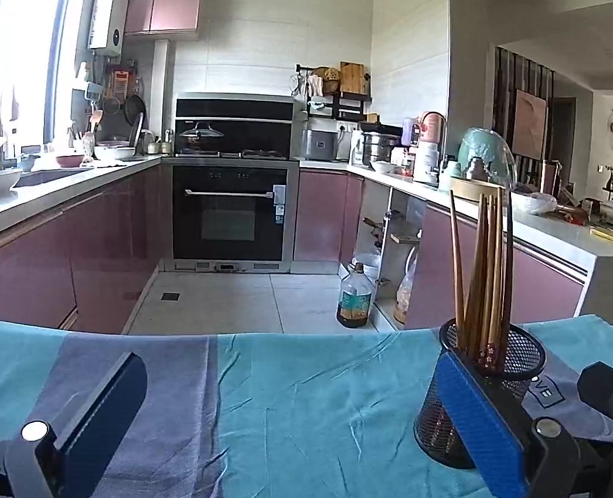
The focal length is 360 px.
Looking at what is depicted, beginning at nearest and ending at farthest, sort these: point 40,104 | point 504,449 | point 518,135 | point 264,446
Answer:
point 504,449 → point 264,446 → point 40,104 → point 518,135

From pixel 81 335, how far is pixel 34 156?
148.8 cm

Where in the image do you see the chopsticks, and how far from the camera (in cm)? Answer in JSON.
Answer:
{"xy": [483, 272], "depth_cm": 29.3}

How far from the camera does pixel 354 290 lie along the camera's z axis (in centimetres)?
184.0

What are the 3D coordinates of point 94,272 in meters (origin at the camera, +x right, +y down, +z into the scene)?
(-0.727, 0.082, 1.086)

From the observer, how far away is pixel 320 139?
7.685 ft

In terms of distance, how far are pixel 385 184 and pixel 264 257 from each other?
3.317 ft

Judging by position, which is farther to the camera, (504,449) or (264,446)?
(264,446)

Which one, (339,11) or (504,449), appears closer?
(504,449)

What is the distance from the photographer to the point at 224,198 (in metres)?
2.261

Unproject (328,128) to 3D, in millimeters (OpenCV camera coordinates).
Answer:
(180, -954, 2750)

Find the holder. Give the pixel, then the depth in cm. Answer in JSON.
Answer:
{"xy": [437, 426], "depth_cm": 23.8}

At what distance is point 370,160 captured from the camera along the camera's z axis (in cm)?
213.0

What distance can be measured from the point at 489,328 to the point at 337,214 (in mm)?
2185

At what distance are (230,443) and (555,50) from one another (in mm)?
3992

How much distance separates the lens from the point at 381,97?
2486 mm

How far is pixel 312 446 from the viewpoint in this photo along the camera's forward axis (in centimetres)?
24.8

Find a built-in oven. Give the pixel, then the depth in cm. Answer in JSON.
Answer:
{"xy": [231, 219], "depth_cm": 231.9}

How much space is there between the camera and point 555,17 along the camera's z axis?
1842 mm

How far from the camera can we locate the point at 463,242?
3.756ft
